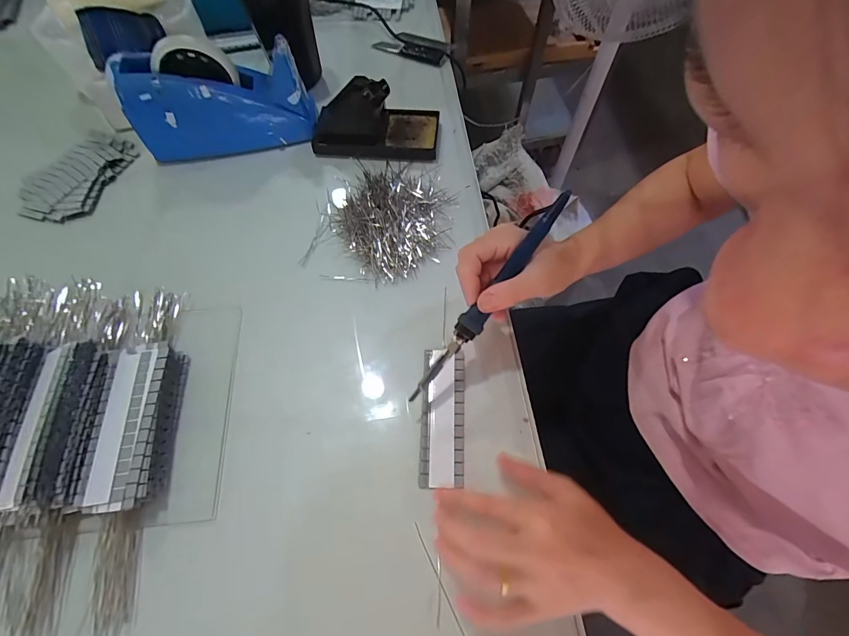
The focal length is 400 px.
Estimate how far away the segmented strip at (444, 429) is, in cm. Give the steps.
Endpoints: (452, 357), (449, 487)
Real span: about 12.1 cm
Span in pixels = sqrt((452 - 449)^2 + (487 - 357)^2) = 130 px
Distance = focal length * real span / span in pixels = 400 * 12.1 / 130 = 37.2 cm
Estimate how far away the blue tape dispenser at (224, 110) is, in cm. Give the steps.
Endpoints: (125, 116), (311, 94)
Real span: about 22.7 cm
Span in pixels = sqrt((311 - 125)^2 + (116 - 94)^2) = 187 px
Distance = focal length * real span / span in pixels = 400 * 22.7 / 187 = 48.6 cm
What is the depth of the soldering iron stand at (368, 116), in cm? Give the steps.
Endpoints: (319, 115), (439, 123)
Real span: about 15.2 cm
Span in pixels = sqrt((439 - 319)^2 + (123 - 115)^2) = 120 px
Distance = focal length * real span / span in pixels = 400 * 15.2 / 120 = 50.7 cm
